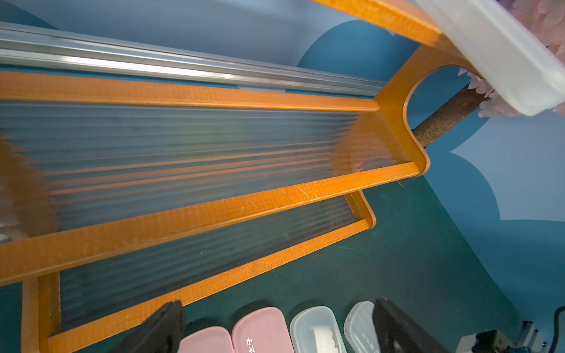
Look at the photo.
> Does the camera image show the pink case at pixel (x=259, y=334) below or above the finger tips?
Below
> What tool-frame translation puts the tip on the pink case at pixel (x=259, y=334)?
Left by 2.5 cm / down by 18.5 cm / forward by 8.9 cm
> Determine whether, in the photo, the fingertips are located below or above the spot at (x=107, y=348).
Above
